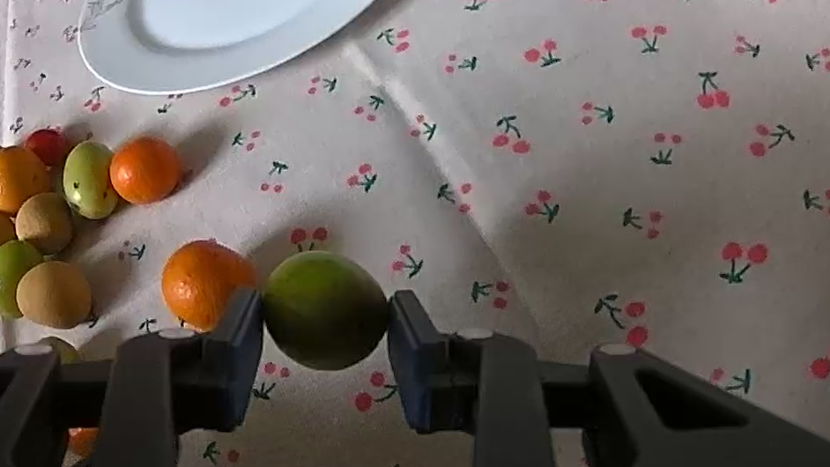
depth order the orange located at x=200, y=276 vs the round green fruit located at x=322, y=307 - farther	orange
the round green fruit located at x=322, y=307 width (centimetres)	3
